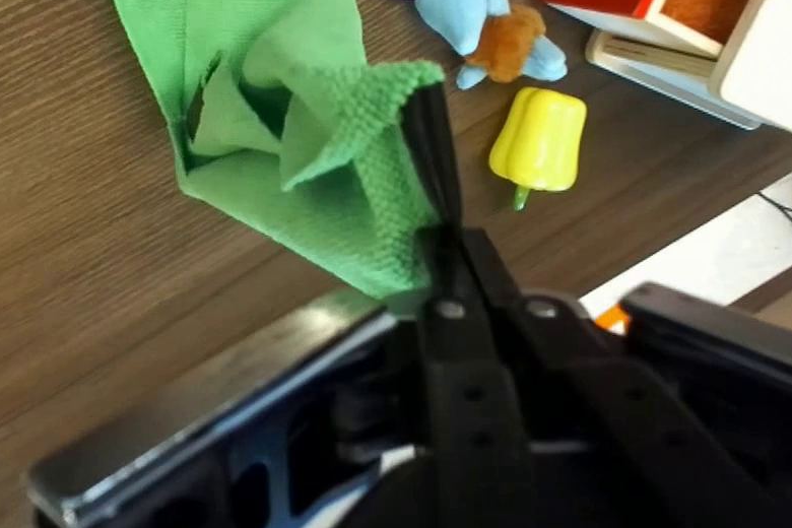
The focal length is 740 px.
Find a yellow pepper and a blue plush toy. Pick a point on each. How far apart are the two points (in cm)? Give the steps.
Yellow pepper: at (536, 148), depth ≈ 41.7 cm
Blue plush toy: at (491, 28), depth ≈ 39.1 cm
Gap in the image plane ≈ 6.8 cm
Depth gap = 41.7 − 39.1 = 2.6 cm
Total distance = √(gap in the image plane² + depth gap²) = √(6.8² + 2.6²) = 7.3 cm
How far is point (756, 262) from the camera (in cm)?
163.2
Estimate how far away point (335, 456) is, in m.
0.108
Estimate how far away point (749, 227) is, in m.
1.593
